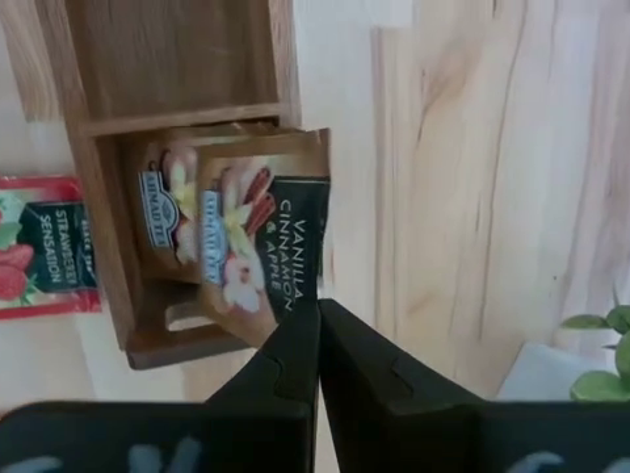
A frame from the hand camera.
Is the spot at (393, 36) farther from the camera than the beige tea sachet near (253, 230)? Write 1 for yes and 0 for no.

1

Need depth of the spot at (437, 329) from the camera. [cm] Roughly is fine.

Roughly 27 centimetres.

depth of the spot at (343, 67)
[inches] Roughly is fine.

About 8 inches from the camera.

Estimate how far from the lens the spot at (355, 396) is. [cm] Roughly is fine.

It's 7 centimetres away.

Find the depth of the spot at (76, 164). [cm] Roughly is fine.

I'd estimate 14 centimetres.

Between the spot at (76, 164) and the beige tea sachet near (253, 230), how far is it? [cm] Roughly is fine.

Best guess: 6 centimetres.

